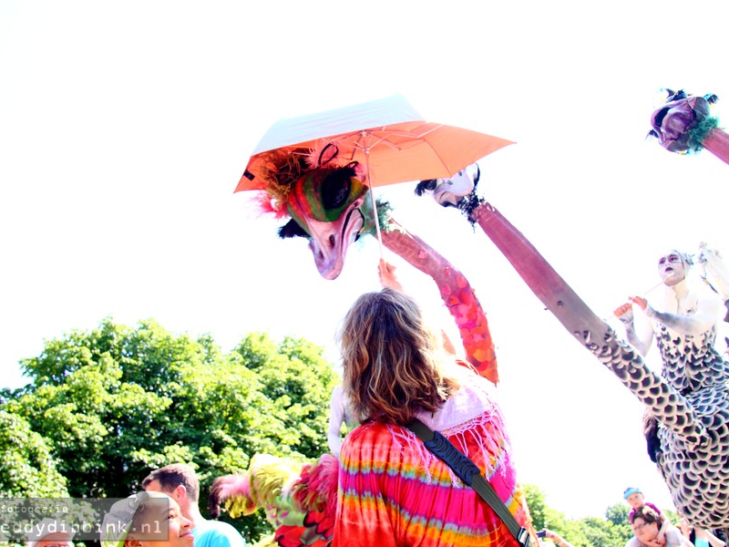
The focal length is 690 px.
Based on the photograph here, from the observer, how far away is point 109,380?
17.5m

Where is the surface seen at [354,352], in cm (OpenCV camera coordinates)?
(-3, 22, 195)

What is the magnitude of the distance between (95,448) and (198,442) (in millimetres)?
2376

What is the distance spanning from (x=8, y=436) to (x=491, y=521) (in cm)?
1448

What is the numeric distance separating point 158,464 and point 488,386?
15.5 meters

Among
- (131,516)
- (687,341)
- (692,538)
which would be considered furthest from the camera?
(692,538)

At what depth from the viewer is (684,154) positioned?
5.12m

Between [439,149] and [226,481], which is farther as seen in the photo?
[439,149]

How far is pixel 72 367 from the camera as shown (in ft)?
60.1

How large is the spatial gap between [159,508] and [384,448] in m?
2.18

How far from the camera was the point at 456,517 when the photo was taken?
5.71ft

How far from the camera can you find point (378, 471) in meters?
1.79

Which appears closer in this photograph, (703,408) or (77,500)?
(703,408)

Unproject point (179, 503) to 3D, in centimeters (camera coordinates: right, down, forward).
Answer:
(-105, 130, 389)

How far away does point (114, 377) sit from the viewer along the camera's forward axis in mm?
17685

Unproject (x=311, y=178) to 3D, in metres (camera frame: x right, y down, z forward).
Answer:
(-0.29, -0.51, 3.70)

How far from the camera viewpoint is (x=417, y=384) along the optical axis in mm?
1848

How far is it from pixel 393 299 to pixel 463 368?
295 millimetres

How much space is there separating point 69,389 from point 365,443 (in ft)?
55.3

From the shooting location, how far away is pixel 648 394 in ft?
12.9

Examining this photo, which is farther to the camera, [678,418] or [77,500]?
[77,500]

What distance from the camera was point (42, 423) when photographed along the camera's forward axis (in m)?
15.7

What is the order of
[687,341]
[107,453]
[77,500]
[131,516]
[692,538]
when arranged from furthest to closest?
[107,453], [77,500], [692,538], [687,341], [131,516]
